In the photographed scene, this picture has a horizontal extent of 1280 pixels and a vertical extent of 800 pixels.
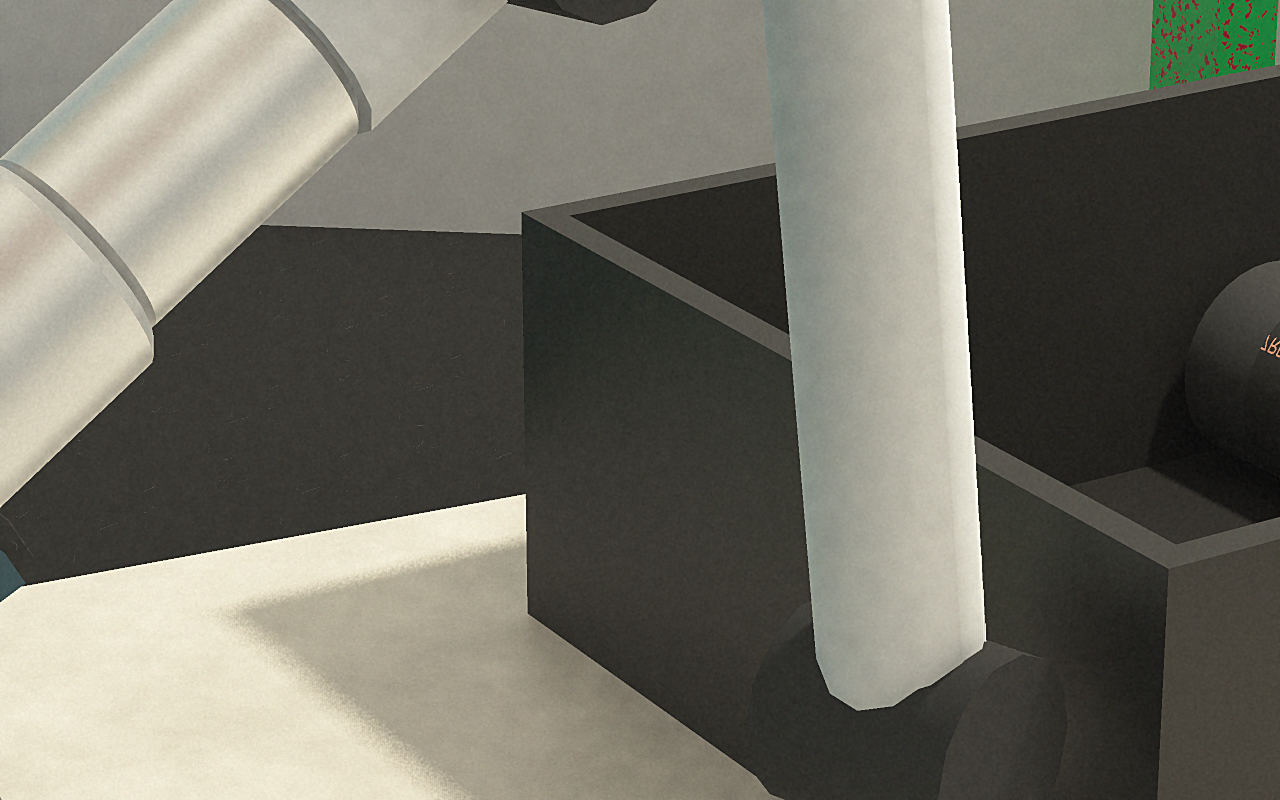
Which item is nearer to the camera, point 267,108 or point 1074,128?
point 267,108

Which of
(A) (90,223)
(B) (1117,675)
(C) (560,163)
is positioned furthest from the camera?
(C) (560,163)

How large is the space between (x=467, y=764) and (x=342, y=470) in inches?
82.16

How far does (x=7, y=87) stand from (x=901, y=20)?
123.31 inches

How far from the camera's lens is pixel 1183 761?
1.241m

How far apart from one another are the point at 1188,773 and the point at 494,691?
36.2 cm

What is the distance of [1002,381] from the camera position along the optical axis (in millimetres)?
1667

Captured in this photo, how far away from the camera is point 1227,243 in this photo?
1.709 metres

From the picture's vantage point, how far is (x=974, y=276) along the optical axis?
64.61 inches

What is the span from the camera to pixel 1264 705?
125.2 cm

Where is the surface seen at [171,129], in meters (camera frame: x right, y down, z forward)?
(-0.102, -0.059, 0.860)

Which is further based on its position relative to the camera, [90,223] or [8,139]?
[8,139]

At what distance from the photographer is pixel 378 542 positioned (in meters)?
1.659

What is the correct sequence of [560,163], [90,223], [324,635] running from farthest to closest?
[560,163], [324,635], [90,223]

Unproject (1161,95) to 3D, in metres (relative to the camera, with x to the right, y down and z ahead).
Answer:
(0.220, -0.128, 1.669)

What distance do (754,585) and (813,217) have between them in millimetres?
307

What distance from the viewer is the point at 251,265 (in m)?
4.056

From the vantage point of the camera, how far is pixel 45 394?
0.846m

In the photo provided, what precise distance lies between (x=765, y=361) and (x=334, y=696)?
24.2 cm

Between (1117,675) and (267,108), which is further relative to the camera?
(1117,675)

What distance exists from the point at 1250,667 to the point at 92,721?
0.477 meters

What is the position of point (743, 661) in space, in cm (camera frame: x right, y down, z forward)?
(3.8, 9.6, 144.9)

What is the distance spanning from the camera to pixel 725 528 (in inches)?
56.73
